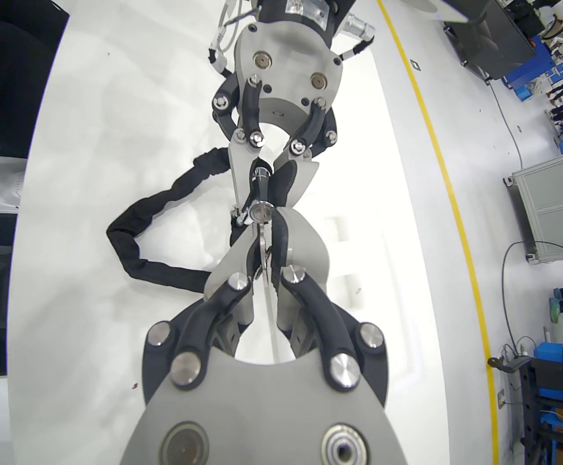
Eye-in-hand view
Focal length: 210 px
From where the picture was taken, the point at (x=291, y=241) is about 10 cm away.
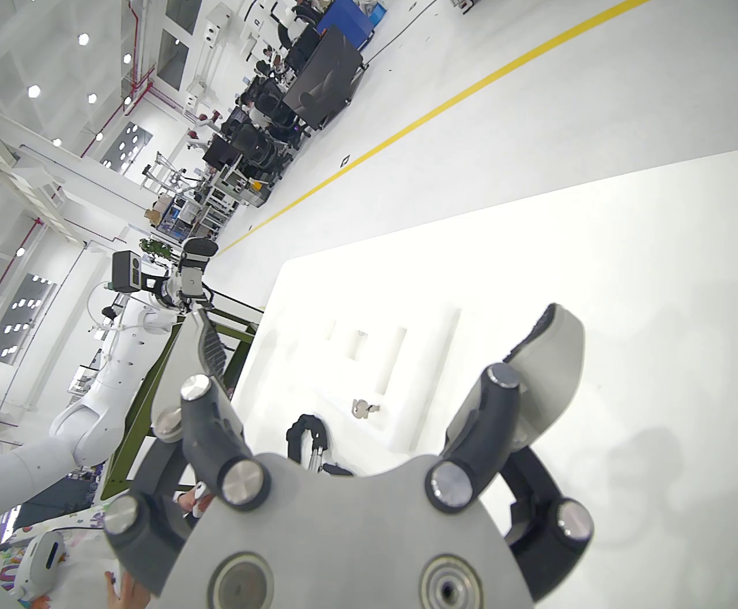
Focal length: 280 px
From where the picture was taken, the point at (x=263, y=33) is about 508 cm away.
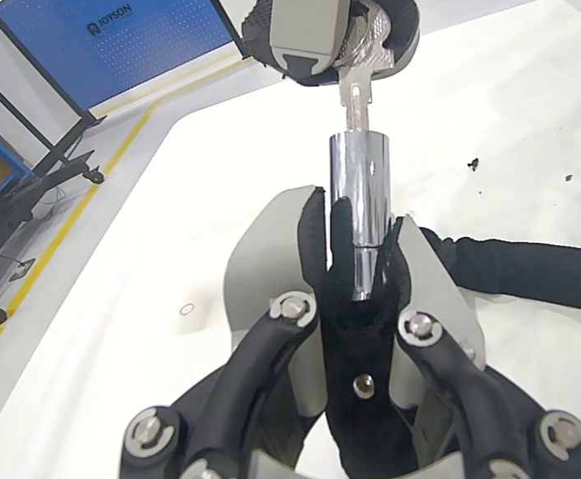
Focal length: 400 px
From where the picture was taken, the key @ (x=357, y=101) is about 12 cm away.
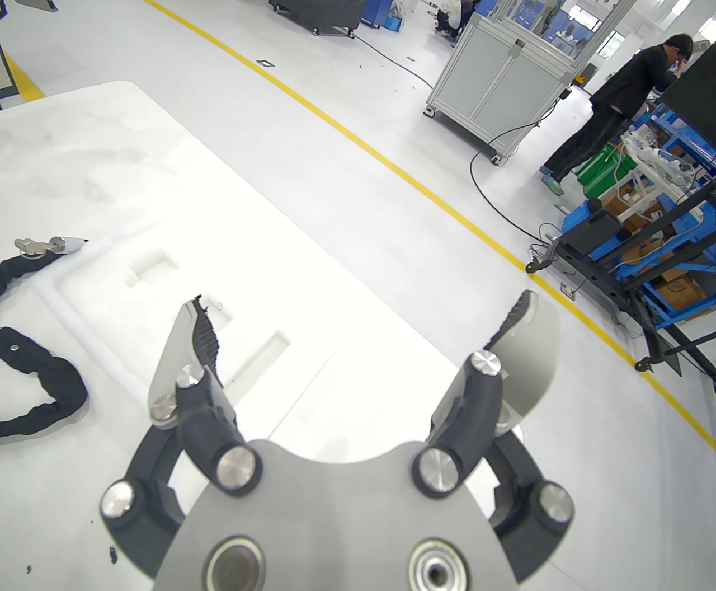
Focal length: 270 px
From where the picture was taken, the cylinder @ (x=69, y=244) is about 28 cm away.
